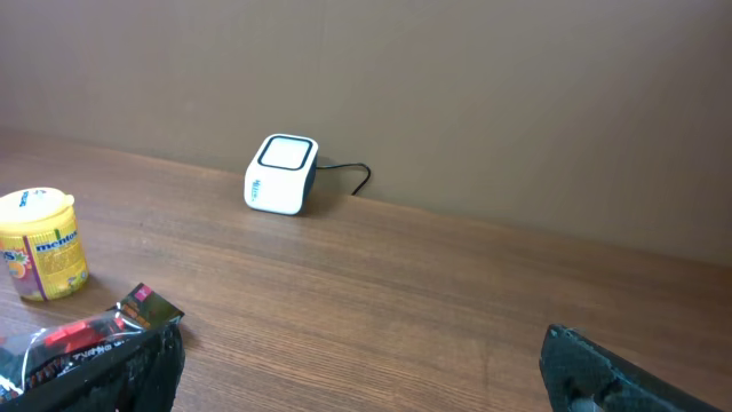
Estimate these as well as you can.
Question: How far past the fingertips, in the pointing direction, is the yellow can at <41, 251>?
Answer: approx. 20.1 cm

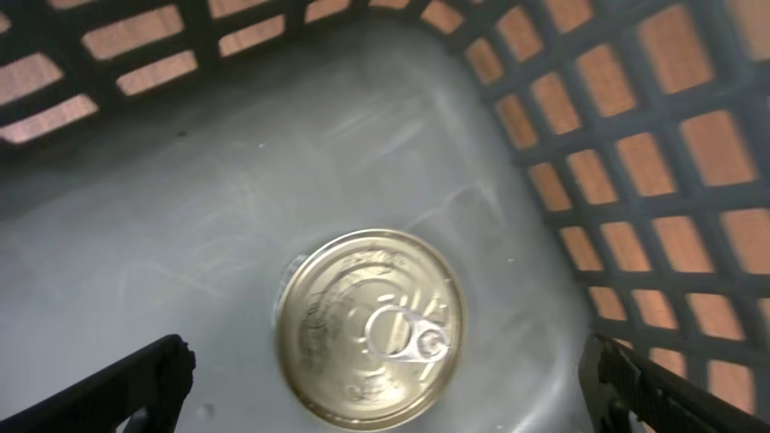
Question: How far past the fingertips, in the pointing direction, is the metal can at <369, 320>?
Answer: approx. 6.7 cm

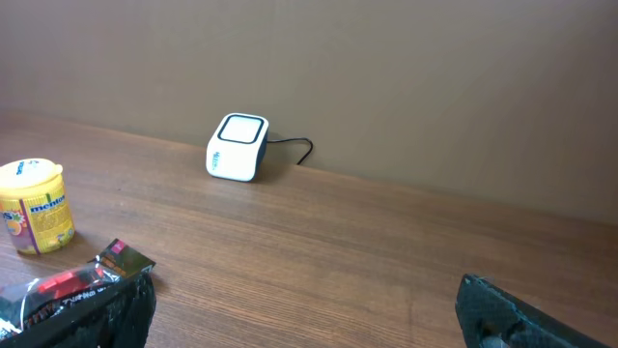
Question: How far past the fingertips, in the pointing direction, is the yellow can at <35, 209>?
Answer: approx. 20.1 cm

